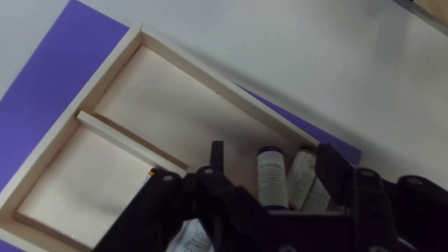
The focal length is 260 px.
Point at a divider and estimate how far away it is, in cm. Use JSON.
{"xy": [120, 137], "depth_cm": 19.3}
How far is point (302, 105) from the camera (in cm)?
28.0
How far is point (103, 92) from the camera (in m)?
0.21
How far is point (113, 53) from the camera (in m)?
0.20
